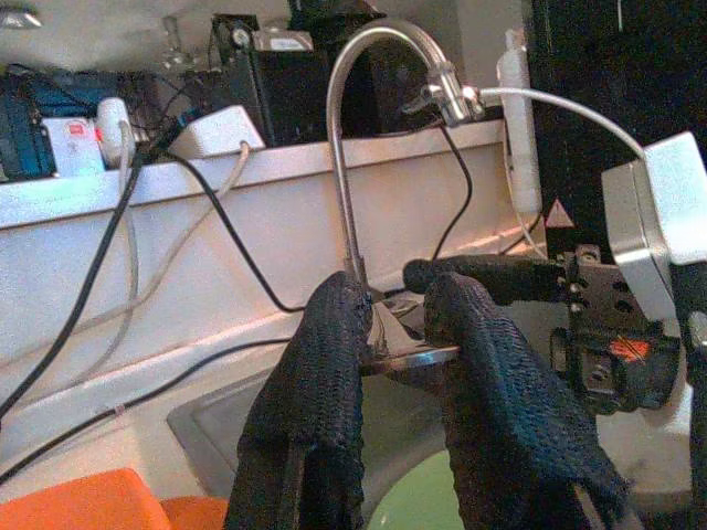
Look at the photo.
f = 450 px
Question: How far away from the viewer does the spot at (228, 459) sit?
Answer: About 0.357 metres

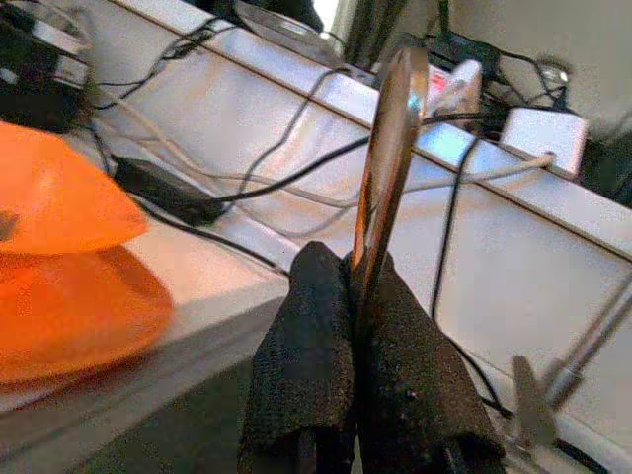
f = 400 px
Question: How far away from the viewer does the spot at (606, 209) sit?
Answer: About 0.365 metres

